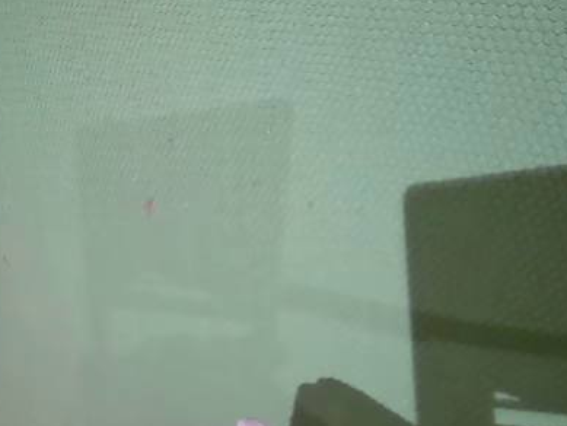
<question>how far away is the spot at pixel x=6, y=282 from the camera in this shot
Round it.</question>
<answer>Roughly 18 centimetres.</answer>
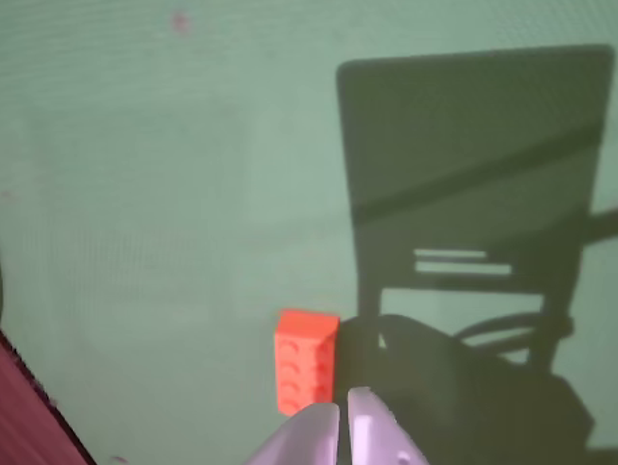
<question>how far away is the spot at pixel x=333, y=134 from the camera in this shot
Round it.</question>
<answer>Roughly 12 centimetres.</answer>
